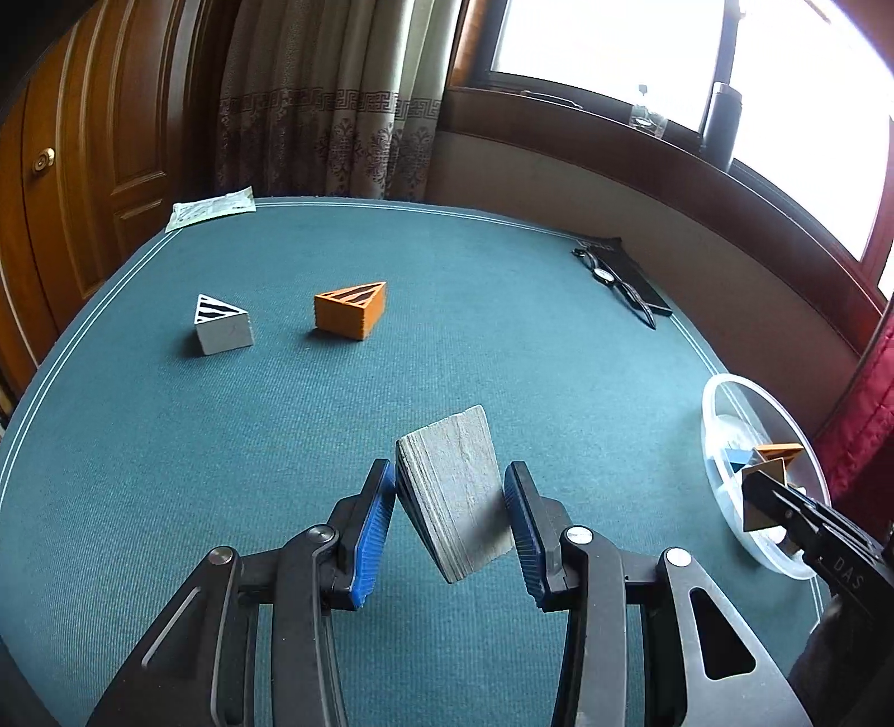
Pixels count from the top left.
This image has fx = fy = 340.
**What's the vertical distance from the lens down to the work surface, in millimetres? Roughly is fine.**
It's 167 mm up.

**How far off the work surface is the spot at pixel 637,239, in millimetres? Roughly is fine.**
It's 34 mm up.

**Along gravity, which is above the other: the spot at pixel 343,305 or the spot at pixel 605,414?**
It's the spot at pixel 343,305.

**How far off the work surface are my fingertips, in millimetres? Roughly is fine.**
The tips are 51 mm up.

